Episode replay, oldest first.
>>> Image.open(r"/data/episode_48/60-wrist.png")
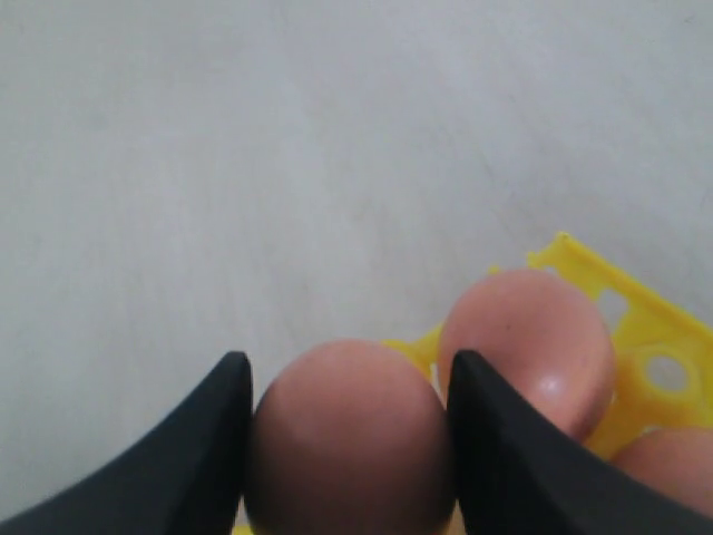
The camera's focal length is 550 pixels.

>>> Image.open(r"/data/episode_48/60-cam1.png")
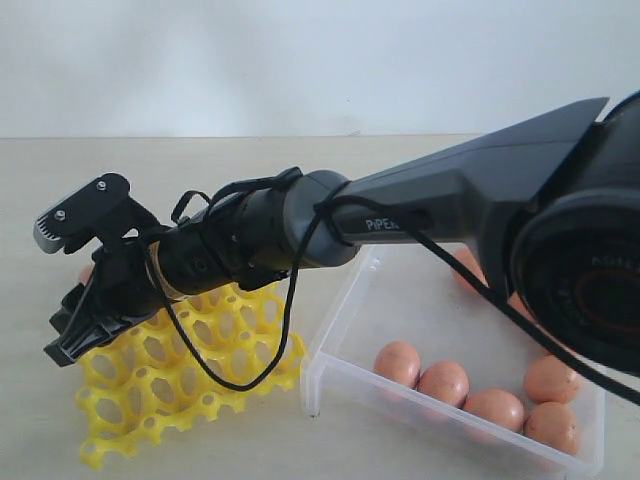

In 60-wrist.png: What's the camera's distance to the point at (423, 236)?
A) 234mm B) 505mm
A
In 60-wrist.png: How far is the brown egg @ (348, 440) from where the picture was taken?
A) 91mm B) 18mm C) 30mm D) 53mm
A
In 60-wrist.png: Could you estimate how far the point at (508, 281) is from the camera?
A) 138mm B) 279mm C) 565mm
A
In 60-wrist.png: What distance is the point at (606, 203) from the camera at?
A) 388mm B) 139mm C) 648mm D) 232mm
D
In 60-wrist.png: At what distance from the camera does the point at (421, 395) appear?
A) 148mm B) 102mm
B
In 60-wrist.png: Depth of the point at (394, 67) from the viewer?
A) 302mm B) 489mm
A
